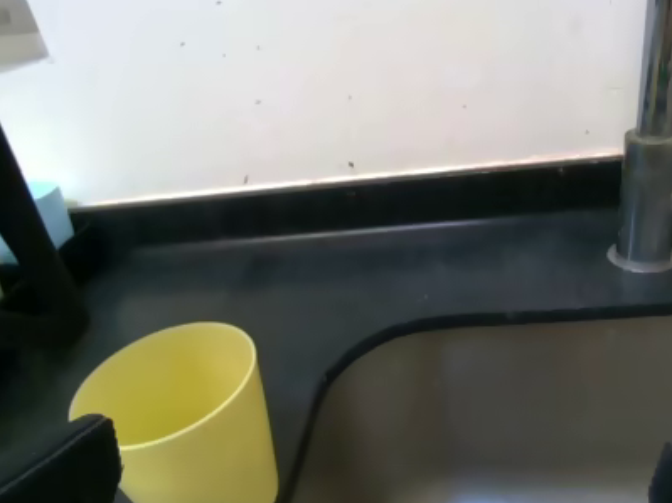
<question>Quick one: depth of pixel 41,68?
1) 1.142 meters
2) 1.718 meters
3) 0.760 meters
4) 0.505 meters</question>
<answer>4</answer>
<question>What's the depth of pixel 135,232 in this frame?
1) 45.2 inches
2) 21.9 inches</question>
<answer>2</answer>
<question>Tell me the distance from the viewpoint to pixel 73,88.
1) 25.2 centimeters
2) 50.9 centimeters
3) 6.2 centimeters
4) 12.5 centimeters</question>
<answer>2</answer>
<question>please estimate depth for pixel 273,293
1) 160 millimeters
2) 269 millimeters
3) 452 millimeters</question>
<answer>3</answer>
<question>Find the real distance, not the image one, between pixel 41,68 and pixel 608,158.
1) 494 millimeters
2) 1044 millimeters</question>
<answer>1</answer>
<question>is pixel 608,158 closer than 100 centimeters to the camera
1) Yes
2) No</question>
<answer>1</answer>
